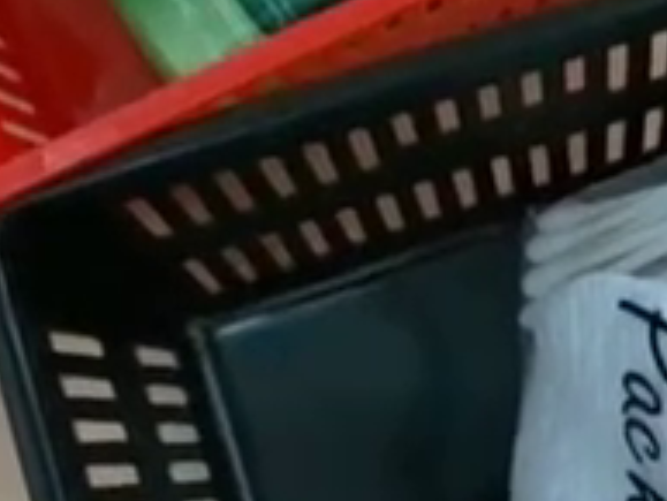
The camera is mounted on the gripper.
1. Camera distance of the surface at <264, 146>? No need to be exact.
17 centimeters
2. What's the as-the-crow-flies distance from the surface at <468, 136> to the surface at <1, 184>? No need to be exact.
7 centimeters
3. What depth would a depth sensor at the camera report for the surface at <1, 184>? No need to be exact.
17 centimeters
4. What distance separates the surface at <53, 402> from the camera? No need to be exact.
17 centimeters
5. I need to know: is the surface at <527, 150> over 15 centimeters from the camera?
yes
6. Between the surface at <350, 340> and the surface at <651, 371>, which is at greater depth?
the surface at <350, 340>
